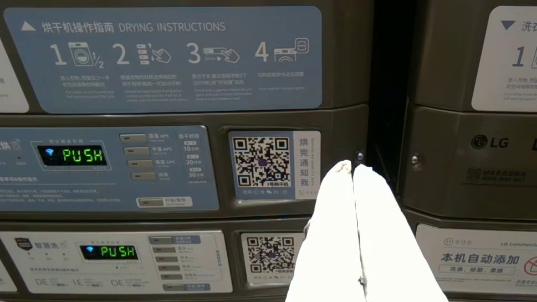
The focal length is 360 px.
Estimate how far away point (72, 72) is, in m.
0.352
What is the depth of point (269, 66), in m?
0.357
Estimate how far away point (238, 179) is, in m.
0.422
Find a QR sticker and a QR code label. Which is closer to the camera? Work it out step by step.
QR sticker: at (260, 153), depth ~ 40.8 cm
QR code label: at (270, 248), depth ~ 47.7 cm
Depths: 40.8 < 47.7
Answer: QR sticker
